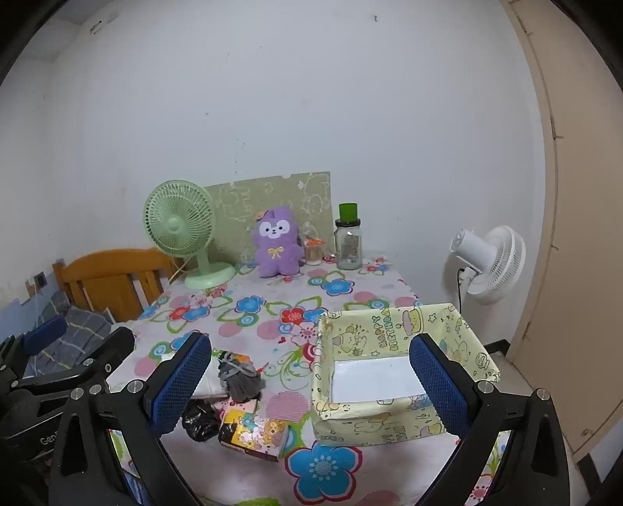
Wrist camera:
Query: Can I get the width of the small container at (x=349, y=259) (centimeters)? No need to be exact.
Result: ~7 cm.
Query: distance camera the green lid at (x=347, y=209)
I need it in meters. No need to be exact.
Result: ~0.64 m.
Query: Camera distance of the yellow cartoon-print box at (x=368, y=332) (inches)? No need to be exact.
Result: ~13 in.
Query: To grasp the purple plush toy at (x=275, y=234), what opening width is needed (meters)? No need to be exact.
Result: ~0.12 m.
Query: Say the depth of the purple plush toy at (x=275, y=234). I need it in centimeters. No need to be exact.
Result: ~69 cm.
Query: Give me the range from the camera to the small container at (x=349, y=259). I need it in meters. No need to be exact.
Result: ~0.68 m.
